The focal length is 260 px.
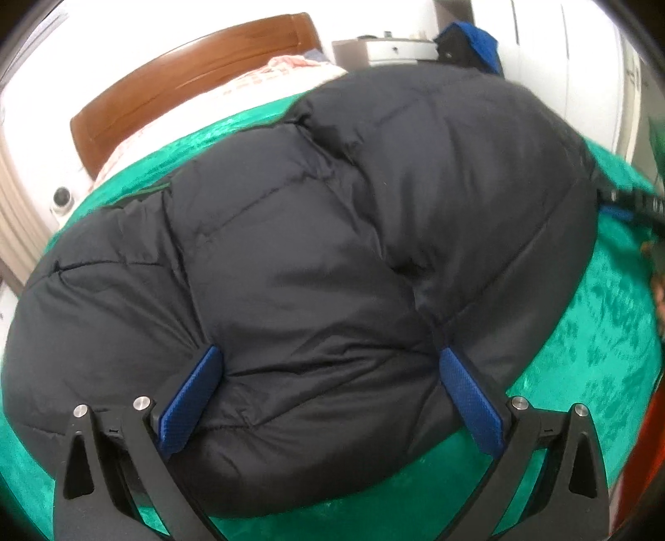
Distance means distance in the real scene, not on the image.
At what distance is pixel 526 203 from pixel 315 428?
0.161 metres

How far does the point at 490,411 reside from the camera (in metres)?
0.063

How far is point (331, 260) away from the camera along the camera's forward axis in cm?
11.3

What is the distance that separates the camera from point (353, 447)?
0.283 feet

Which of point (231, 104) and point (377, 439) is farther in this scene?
point (231, 104)

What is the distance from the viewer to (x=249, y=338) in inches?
4.22

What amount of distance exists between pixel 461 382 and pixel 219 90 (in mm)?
1746

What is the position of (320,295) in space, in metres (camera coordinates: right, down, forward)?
(-0.004, 0.009, 0.109)

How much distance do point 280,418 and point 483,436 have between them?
3.07 inches

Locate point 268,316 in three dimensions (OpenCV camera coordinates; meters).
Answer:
(-0.026, 0.018, 0.108)

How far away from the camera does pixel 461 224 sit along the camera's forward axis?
115 mm

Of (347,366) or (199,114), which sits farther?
(199,114)

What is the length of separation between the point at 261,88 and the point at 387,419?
1590 millimetres

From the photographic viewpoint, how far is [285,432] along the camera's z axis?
88 mm

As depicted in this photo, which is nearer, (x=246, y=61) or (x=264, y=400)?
(x=264, y=400)

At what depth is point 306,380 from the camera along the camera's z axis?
98mm

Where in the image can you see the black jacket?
(315, 257)

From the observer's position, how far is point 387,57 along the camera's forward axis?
1.302 m
